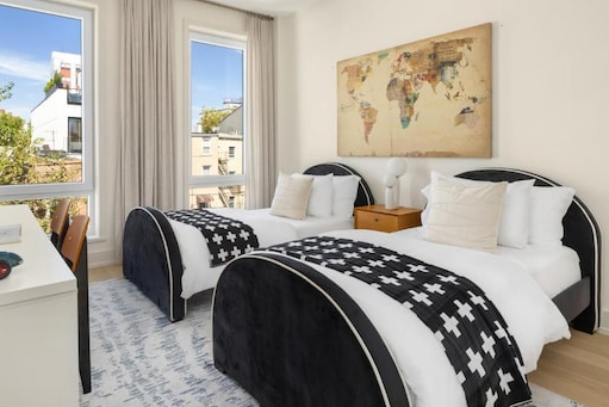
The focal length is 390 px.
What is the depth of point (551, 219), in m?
2.47
